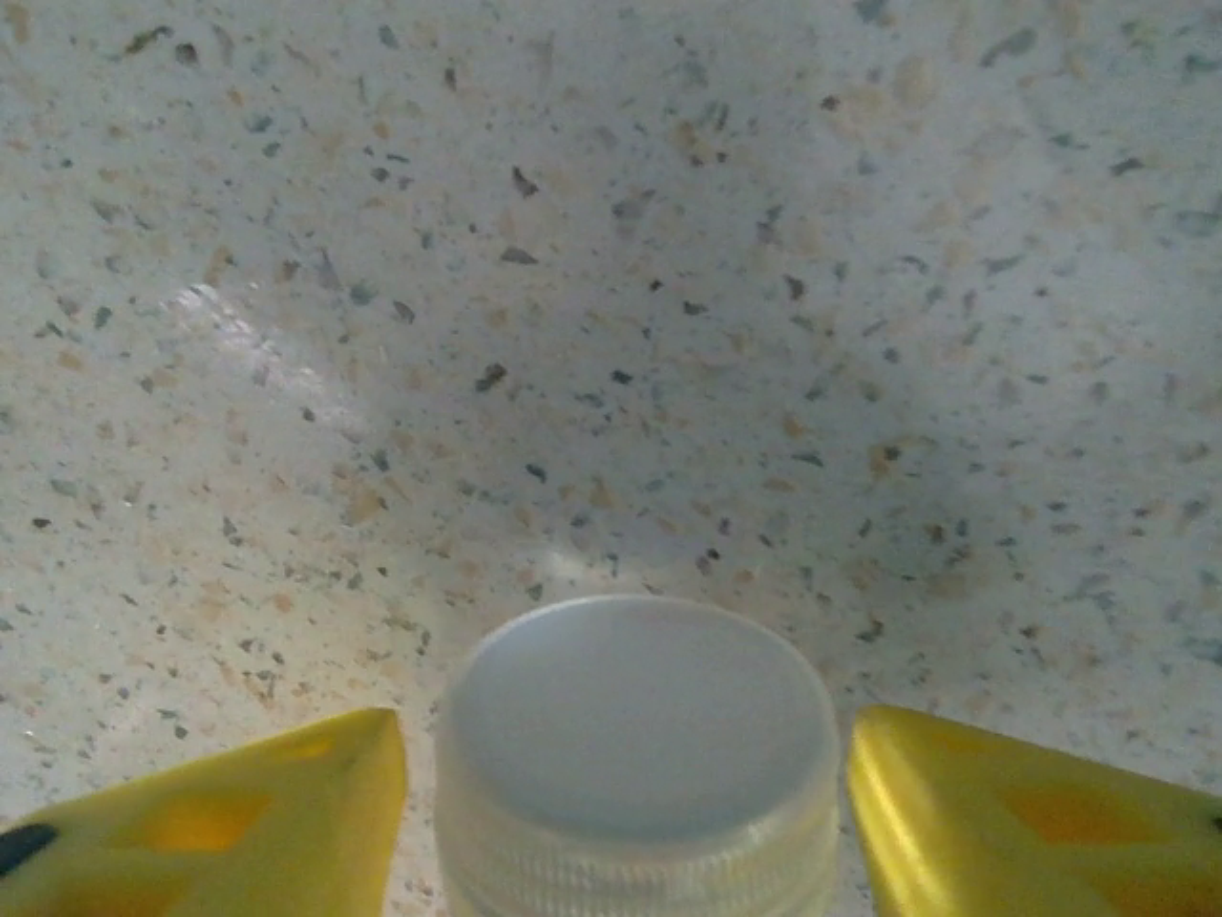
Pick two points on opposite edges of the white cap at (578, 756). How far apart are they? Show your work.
Physical size ≈ 3.9 cm
Opposite edges: (436, 756), (839, 756)
Size in pixels = 839 - 436 = 403 px
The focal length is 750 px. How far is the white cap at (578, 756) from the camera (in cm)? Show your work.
Depth = focal length × physical size / size in pixels = 750 × 3.9 / 403 = 7.3 cm
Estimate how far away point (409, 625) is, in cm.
10.2
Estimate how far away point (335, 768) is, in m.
0.07
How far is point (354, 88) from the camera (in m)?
0.08
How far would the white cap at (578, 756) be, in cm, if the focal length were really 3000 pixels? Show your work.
Depth = focal length × physical size / size in pixels = 3000 × 3.9 / 403 = 29.0 cm
